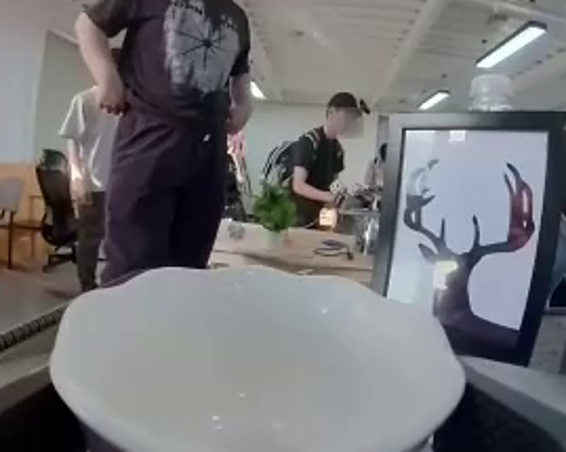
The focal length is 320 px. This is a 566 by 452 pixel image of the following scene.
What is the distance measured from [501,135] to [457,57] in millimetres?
4390

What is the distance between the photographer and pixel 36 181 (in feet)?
8.653

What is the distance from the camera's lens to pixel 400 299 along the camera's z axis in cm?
28.3

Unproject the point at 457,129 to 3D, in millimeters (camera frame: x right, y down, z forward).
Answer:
(147, -80, 243)

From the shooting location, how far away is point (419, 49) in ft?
11.427

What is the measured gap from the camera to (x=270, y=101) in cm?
458.9

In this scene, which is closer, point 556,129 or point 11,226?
point 556,129

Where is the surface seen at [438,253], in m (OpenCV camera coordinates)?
(0.133, 0.024, 0.260)

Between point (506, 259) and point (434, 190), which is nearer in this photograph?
point (506, 259)

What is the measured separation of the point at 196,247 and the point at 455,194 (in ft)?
2.786

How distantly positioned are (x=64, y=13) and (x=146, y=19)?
338.0 cm

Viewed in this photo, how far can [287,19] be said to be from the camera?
3.164m

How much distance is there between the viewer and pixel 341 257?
137.2 cm

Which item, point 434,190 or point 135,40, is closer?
point 434,190

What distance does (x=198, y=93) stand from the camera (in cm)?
83.8

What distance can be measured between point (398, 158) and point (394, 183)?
0.023 meters

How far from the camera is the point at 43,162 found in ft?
7.780
